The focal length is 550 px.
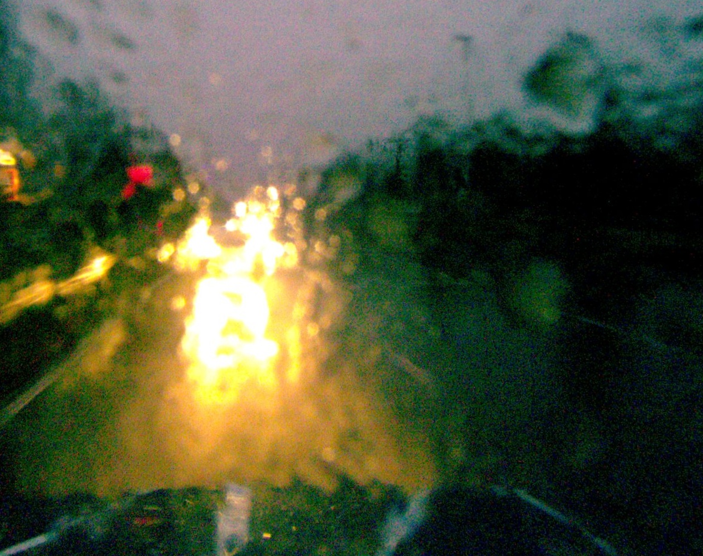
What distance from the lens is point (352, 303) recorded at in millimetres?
9569

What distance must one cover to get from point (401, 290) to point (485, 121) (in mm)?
66947

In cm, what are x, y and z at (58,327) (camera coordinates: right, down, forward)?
(-458, 80, 794)

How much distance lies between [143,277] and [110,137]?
24.0 feet

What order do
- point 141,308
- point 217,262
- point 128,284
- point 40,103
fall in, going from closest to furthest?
point 40,103, point 141,308, point 128,284, point 217,262

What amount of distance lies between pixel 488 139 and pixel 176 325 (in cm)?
8021

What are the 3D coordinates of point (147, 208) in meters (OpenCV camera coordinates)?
(-11.94, -3.96, 29.93)

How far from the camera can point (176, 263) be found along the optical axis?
17.1 metres

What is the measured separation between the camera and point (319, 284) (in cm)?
1208

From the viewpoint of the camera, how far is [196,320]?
8124 millimetres

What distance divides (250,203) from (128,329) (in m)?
8.46

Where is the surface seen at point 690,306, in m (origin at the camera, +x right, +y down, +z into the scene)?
(7.54, 0.55, 14.65)

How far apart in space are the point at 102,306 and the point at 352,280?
5358mm

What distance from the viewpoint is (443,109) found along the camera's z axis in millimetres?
34119

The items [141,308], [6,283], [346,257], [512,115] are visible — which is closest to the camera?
[141,308]

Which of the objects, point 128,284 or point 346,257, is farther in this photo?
point 346,257

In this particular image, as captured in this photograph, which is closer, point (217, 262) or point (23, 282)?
point (217, 262)

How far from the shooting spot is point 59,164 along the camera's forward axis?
17566 millimetres

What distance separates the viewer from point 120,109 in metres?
18.7

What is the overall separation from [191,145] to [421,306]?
10498 millimetres

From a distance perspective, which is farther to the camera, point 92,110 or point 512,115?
point 512,115

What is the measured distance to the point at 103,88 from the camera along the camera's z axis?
18.6m

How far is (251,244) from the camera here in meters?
15.9
